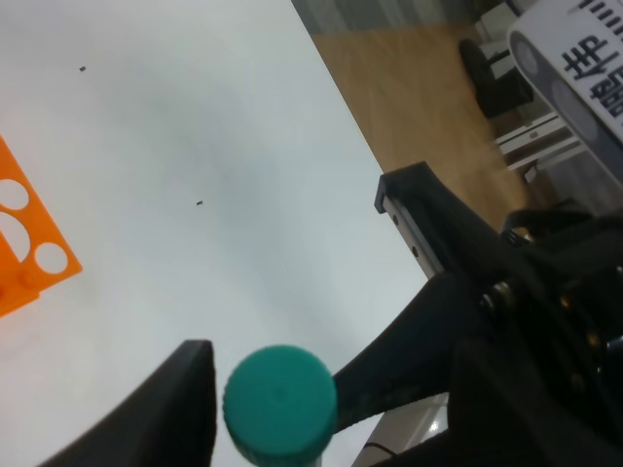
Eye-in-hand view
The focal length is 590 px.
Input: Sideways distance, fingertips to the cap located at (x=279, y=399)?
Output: Left 10 mm.
